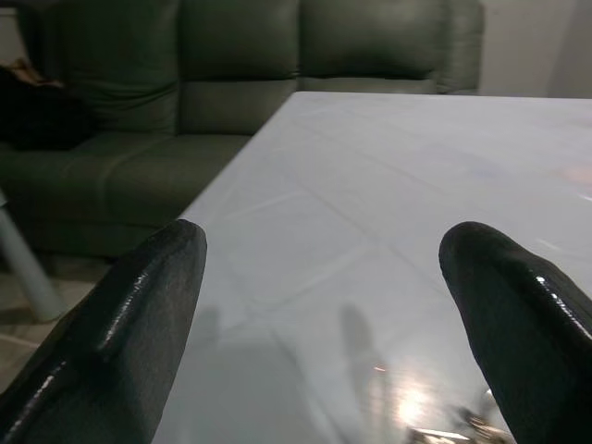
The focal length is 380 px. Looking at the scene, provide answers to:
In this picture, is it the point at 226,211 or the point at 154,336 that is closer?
the point at 154,336

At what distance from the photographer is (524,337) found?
6.8 centimetres

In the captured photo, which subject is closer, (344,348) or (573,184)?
(344,348)

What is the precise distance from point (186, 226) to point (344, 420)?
12.3 cm

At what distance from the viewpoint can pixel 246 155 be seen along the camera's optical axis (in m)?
0.464

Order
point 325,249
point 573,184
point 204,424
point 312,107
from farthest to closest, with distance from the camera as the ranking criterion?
point 312,107
point 573,184
point 325,249
point 204,424

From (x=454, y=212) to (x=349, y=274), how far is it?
0.453 ft

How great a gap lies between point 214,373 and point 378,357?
0.276ft

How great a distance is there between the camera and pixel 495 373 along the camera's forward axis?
0.256 ft

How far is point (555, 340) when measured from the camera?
61 mm

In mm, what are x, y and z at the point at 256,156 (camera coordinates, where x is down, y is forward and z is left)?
(-73, 460, 45)

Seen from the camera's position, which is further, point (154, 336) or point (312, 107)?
point (312, 107)

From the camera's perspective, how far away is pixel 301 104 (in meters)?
0.797

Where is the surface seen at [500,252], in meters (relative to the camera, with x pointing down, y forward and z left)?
(0.007, 0.079, -0.044)

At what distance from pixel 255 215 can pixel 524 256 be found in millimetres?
269

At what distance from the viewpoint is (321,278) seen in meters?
0.253

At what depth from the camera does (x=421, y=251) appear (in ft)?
0.922

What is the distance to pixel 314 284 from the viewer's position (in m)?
0.248

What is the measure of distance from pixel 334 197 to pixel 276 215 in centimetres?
6.4

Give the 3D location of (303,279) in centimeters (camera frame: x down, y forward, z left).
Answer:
(4.2, 25.2, -0.7)

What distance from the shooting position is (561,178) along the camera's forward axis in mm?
400

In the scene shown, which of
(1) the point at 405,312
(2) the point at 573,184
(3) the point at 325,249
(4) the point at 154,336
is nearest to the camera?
(4) the point at 154,336

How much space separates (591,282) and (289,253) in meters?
0.202
